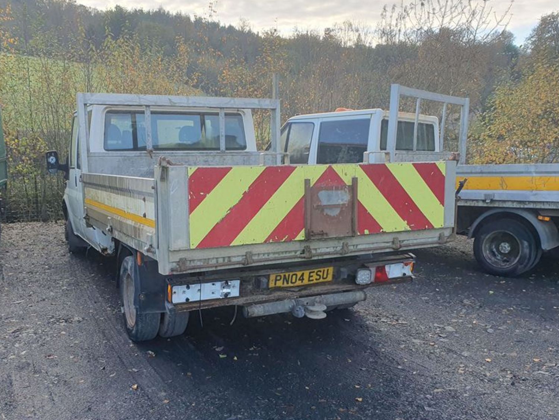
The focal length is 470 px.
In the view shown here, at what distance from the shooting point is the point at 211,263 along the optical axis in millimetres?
3159

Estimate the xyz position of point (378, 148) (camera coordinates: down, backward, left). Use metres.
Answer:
(-0.90, -7.02, -1.46)

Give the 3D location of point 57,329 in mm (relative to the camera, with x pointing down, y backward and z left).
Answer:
(1145, -4379, 2138)

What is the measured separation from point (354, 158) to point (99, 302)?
4.16 metres

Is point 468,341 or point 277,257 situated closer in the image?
point 277,257

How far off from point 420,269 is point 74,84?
9.75m

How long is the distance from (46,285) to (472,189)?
592cm

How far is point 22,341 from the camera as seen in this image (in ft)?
13.2

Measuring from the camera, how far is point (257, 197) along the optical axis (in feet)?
10.7

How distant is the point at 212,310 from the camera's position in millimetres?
4962

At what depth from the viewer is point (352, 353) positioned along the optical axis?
4023 mm

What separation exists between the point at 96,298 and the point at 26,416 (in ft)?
8.64

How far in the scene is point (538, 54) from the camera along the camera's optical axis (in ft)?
32.7

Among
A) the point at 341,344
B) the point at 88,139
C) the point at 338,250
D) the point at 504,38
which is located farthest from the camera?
the point at 504,38

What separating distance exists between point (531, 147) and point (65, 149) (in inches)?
433

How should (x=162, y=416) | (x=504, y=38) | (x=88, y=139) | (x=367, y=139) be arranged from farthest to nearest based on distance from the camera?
(x=504, y=38), (x=367, y=139), (x=88, y=139), (x=162, y=416)

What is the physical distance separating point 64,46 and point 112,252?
364 inches

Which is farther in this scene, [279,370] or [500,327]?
[500,327]

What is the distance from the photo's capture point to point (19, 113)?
11.2 meters

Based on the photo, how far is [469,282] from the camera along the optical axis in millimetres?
6299

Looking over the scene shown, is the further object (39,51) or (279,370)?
(39,51)

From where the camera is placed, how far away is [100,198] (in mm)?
4636

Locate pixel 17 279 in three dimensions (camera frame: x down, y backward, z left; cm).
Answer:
(93, -613, 352)
